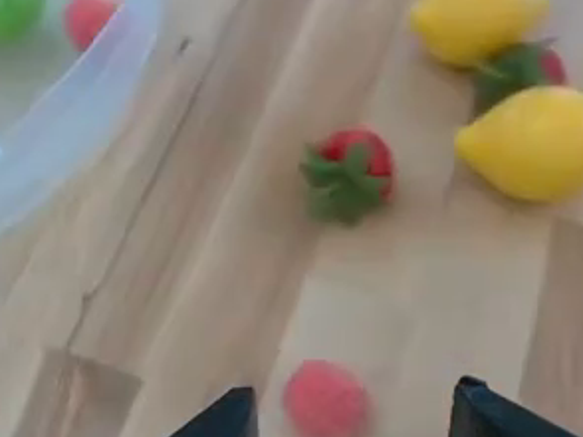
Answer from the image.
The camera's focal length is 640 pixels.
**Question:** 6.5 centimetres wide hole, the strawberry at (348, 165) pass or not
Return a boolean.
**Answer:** true

